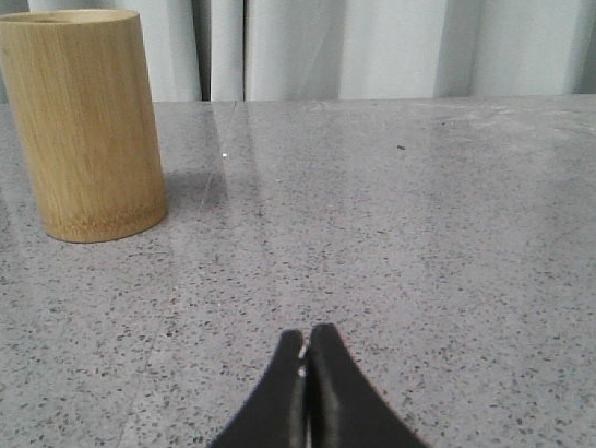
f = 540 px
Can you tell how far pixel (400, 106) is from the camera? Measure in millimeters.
629 mm

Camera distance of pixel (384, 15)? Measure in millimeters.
649 mm

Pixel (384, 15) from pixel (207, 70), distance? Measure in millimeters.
224 mm

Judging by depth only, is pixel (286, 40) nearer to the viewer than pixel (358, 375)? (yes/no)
no

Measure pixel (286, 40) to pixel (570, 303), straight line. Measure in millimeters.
477 mm

